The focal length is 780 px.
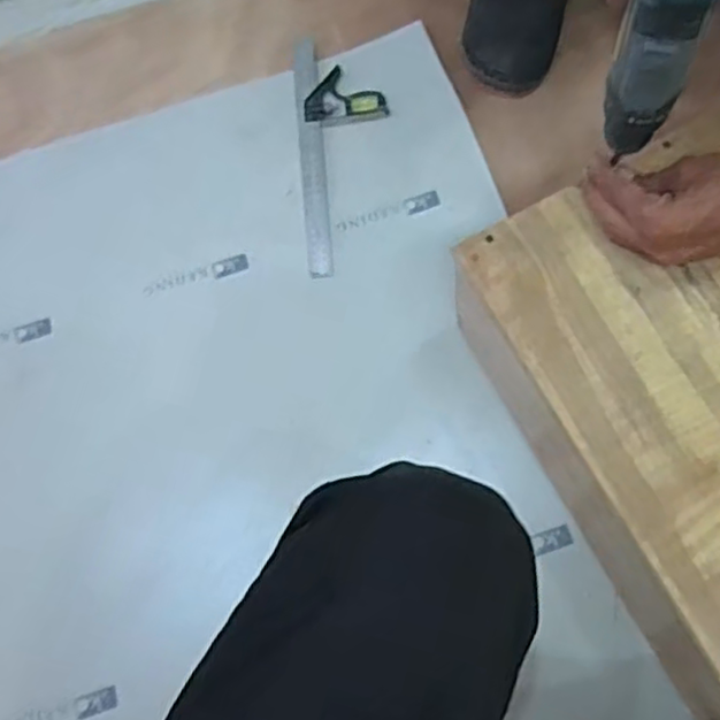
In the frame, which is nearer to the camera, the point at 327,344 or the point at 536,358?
the point at 536,358

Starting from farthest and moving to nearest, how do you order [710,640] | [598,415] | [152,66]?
[152,66], [598,415], [710,640]

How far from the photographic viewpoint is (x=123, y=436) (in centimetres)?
88.2

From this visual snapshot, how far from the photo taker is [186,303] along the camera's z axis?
2.853ft

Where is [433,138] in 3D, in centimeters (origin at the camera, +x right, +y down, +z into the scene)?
(8.4, -25.3, 86.8)

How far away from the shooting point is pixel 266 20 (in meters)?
0.94

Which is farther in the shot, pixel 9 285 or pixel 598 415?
pixel 9 285

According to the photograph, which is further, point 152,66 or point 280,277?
point 152,66

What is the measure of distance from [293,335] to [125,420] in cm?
21.1

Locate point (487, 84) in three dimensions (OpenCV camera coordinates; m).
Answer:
(0.148, -0.320, 0.876)

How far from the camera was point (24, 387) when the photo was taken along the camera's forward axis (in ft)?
2.88

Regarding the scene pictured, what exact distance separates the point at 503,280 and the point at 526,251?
31 mm

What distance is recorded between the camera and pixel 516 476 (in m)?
0.76

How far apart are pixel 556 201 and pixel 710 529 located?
0.931 ft

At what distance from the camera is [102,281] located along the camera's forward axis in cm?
86.8

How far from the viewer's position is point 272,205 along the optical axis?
873mm

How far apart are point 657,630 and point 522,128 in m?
0.54

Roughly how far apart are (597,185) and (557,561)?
13.78 inches

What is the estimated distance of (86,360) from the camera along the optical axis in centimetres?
88.0

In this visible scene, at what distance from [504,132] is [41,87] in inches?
21.88

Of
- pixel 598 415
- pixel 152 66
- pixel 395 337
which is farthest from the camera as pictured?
pixel 152 66

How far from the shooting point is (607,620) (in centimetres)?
70.1

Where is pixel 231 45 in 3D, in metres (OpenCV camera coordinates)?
(-0.154, -0.383, 0.937)
